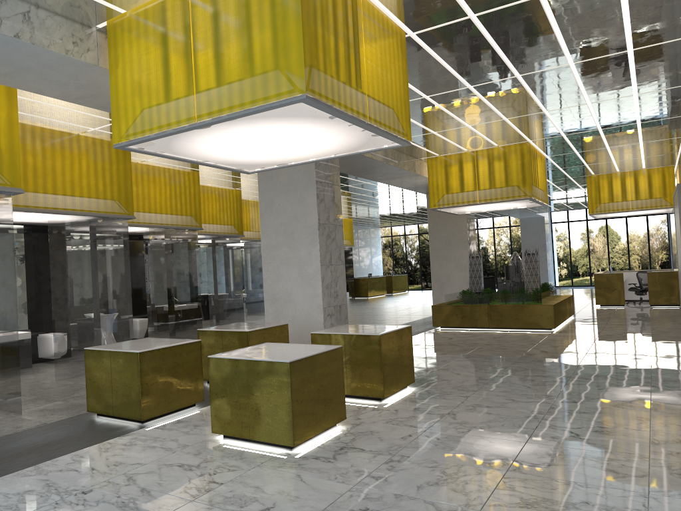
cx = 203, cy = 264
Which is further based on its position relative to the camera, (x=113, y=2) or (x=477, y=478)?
(x=113, y=2)

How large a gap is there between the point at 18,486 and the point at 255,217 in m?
23.1

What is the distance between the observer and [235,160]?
31.1 feet

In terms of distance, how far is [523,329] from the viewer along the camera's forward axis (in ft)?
60.2

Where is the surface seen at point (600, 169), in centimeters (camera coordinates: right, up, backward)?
(1672, 397, -2380)

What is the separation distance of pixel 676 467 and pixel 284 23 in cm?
630

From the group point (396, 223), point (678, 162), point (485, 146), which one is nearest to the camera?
point (485, 146)

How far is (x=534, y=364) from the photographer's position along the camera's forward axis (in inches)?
479

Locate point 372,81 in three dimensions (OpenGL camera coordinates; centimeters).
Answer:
(231, 247, -768)

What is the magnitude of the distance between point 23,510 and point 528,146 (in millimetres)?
17885

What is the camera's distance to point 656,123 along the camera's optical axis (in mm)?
15900

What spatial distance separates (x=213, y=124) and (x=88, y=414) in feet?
17.9

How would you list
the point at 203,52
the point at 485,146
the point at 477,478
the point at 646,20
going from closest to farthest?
the point at 477,478
the point at 203,52
the point at 646,20
the point at 485,146

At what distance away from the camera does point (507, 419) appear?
319 inches

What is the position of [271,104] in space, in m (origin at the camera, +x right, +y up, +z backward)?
(0.79, 1.81, -6.42)

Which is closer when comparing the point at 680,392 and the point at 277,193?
the point at 680,392

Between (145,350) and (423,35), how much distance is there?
6644mm

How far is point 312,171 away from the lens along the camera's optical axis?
13465mm

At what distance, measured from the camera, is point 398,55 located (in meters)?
8.56

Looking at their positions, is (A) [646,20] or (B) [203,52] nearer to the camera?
(B) [203,52]

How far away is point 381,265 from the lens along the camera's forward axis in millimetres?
52190

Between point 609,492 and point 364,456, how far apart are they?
239 cm

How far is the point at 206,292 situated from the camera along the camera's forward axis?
2865 cm
